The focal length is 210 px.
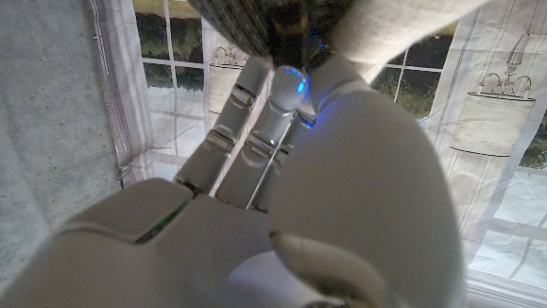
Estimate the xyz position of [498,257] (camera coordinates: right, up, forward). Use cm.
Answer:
(54.1, -23.0, 48.9)

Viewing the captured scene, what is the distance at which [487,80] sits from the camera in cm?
41.0

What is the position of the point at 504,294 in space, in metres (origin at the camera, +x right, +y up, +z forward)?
(0.584, -0.329, 0.512)

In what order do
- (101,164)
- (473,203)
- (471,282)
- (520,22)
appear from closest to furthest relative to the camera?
(520,22) < (473,203) < (471,282) < (101,164)

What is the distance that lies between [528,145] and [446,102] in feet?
0.587

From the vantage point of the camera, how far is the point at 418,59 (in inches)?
16.96

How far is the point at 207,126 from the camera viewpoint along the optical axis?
0.578 metres

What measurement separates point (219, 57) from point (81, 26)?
1.282ft

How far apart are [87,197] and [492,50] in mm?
1067

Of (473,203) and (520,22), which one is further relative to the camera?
(473,203)

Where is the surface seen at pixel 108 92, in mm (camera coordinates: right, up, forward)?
(-464, 160, 606)

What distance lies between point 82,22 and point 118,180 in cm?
43.4

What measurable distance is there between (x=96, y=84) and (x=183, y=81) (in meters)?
0.298

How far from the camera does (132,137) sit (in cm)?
64.9

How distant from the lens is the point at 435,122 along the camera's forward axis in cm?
44.9

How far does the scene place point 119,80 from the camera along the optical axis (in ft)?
1.926

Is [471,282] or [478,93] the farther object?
[471,282]

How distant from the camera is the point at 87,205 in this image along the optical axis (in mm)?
658

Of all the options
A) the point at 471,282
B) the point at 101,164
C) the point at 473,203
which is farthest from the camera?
the point at 101,164

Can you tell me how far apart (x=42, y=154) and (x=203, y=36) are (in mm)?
483

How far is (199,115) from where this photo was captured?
57.5cm

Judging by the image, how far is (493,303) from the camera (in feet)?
1.723

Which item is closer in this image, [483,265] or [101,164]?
[483,265]
